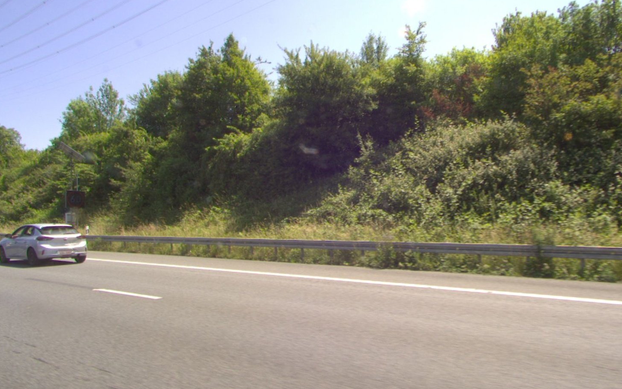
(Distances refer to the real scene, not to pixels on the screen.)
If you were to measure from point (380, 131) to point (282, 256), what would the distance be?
41.2ft

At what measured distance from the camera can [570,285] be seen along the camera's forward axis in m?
9.08

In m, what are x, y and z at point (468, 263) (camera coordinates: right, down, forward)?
(4.67, 1.95, 12.04)

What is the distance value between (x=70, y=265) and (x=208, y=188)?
13832mm

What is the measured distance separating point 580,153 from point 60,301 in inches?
666

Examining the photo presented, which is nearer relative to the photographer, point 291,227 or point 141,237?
point 291,227

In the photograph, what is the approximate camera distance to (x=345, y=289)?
9.00 meters

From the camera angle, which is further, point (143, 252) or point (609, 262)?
point (143, 252)

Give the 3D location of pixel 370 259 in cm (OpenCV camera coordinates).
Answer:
(196, 205, 1370)

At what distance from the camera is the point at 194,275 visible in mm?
11789

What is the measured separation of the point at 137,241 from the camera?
75.7 ft

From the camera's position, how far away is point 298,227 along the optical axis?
19.0m

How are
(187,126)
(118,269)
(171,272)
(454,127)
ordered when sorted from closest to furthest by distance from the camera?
(171,272), (118,269), (454,127), (187,126)

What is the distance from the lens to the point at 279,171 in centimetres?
2463

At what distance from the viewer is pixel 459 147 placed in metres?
18.5

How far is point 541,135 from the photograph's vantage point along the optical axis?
54.0 feet

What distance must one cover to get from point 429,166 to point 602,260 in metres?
9.39

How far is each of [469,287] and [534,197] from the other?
23.6ft

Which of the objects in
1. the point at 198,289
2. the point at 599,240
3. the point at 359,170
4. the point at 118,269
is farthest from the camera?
the point at 359,170

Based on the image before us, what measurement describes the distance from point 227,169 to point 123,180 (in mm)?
11782

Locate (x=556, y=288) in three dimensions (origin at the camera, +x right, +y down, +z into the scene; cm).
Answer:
(538, 197, 871)

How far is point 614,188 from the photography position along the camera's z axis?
13172 millimetres

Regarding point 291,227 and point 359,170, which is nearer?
point 291,227
